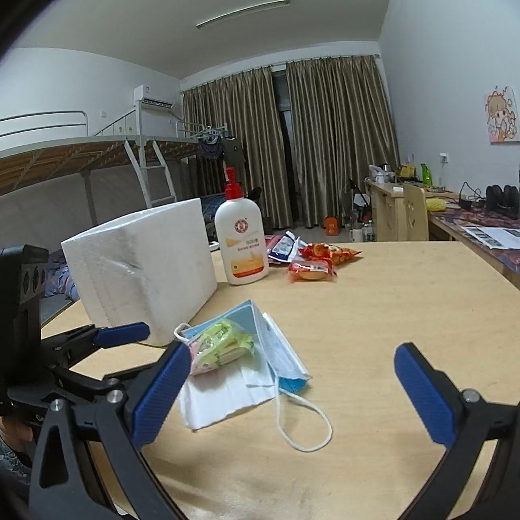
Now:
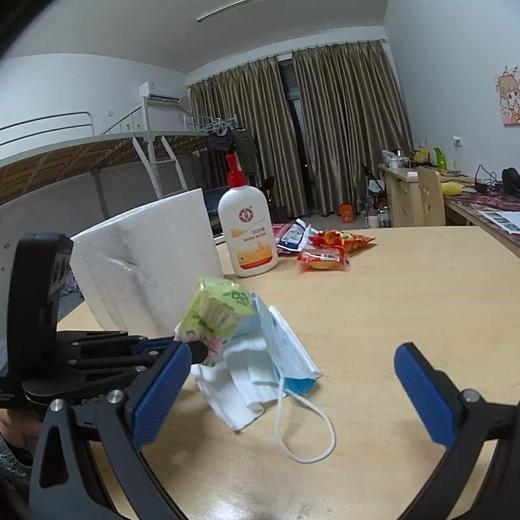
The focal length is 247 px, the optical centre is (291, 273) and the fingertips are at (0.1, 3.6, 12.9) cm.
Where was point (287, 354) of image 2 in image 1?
[280, 357]
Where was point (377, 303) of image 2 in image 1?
[363, 312]
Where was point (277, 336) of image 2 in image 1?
[270, 340]
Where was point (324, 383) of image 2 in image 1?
[316, 382]
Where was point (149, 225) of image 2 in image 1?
[151, 231]
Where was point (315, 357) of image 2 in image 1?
[306, 360]
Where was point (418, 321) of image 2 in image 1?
[402, 328]
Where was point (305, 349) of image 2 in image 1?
[296, 353]
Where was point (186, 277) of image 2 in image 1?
[184, 284]
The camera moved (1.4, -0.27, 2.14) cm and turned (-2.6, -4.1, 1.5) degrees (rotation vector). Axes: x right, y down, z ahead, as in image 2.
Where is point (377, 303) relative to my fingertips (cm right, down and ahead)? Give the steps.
Match in image 1: (363, 312)
Lens distortion: small
With the camera's turn undone = (363, 312) rotated by (2.6, 4.1, -1.5) degrees = (383, 299)
Parallax in x = 383 - 377 = 6 px, too small to triangulate
Depth ≈ 27.9 cm
Right of the camera ≈ 10.1 cm
Down from the camera ≈ 3.7 cm
From the fingertips = (right, down, depth) - fingertips = (10.1, 3.7, 27.9) - (0.1, 3.6, 12.9) = (10.0, 0.1, 15.0) cm
Between the fingers? no
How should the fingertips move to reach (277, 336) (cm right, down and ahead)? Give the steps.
Match in image 1: (270, 340)
Lens distortion: too large to triangulate
Depth ≈ 21.1 cm
Right of the camera ≈ -1.3 cm
Down from the camera ≈ 5.6 cm
From the fingertips = (right, down, depth) - fingertips = (-1.3, 5.6, 21.1) - (0.1, 3.6, 12.9) = (-1.4, 2.0, 8.2) cm
Between the fingers? no
